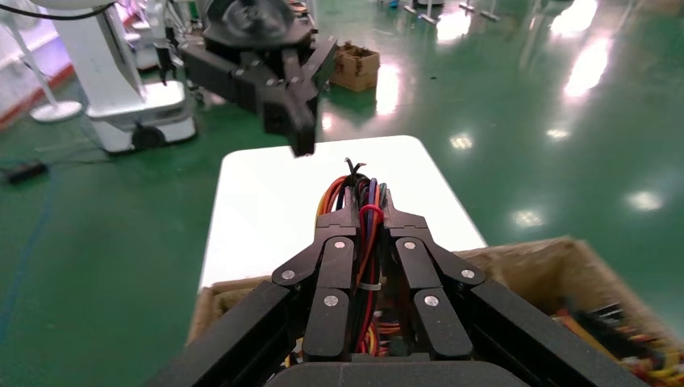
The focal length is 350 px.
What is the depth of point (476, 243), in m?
0.745
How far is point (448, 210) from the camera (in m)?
0.825
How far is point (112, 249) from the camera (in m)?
1.734
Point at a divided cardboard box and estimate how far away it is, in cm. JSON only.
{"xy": [357, 60], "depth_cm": 287.6}
